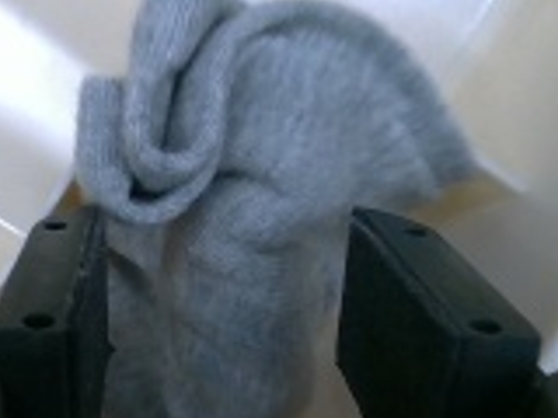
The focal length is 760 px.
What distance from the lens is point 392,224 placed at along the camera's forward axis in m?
0.099

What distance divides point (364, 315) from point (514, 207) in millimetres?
36

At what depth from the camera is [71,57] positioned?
14.9 cm

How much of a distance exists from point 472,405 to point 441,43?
0.331ft

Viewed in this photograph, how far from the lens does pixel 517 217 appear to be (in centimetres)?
11.5

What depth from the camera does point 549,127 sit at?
0.399ft

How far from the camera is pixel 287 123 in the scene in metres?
0.100

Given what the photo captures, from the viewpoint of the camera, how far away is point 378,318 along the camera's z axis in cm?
9.0

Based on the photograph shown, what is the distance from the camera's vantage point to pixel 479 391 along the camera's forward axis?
0.245 feet

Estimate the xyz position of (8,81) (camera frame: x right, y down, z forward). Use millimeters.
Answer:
(-55, -26, 148)

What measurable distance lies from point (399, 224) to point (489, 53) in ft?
0.235

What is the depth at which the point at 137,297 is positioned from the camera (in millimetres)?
107

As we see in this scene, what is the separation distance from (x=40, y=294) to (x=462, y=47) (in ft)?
0.367

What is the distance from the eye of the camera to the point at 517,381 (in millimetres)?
75

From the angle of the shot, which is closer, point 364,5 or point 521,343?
point 521,343

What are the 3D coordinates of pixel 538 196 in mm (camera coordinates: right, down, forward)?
(36, -2, 113)

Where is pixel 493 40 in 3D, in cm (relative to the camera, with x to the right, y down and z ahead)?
(4.1, -3.3, 15.9)

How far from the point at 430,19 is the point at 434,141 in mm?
58

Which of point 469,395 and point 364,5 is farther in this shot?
point 364,5
